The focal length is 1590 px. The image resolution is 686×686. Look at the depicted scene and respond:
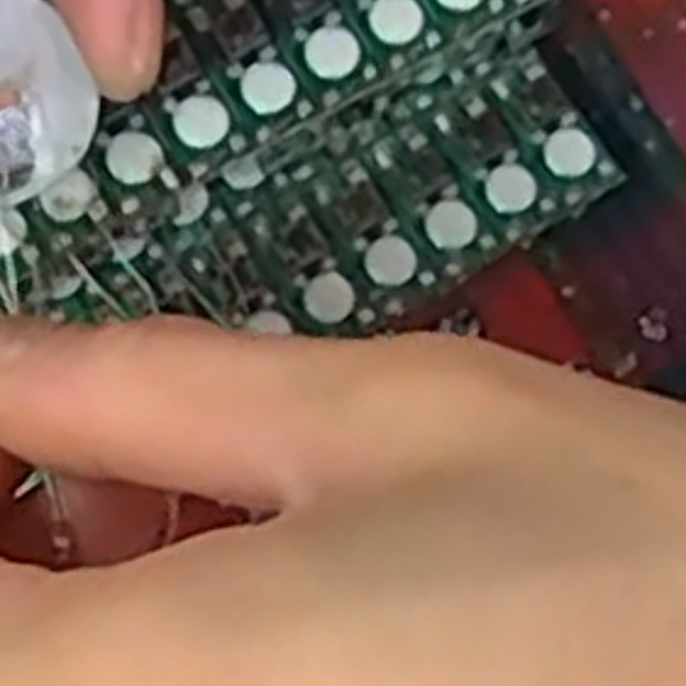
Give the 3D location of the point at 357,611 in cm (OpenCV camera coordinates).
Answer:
(0.1, 1.9, 11.7)

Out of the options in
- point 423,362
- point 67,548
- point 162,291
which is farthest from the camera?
point 162,291

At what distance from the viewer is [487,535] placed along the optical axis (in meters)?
0.12

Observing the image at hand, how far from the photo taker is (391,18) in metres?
0.20

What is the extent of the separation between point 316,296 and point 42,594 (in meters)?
0.09

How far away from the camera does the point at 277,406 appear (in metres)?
0.14

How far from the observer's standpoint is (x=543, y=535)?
0.12 m

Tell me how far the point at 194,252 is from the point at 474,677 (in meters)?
0.11

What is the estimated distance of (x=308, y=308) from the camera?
210 mm

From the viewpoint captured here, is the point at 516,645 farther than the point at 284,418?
No

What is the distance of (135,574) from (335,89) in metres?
0.09

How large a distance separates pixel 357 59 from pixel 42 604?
0.320 ft

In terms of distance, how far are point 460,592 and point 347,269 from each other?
9.6 cm

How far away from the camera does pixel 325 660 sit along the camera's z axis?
4.55 inches

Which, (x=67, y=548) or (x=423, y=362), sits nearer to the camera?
(x=423, y=362)

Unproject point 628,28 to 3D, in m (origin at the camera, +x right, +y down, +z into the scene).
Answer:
(0.042, -0.046, 0.231)

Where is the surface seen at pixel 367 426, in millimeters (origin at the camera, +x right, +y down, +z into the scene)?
(2, 7, 140)

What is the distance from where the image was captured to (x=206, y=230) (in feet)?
0.69

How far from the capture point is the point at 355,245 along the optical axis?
211 millimetres

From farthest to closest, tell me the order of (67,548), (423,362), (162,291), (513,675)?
(162,291) → (67,548) → (423,362) → (513,675)

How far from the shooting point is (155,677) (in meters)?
0.12
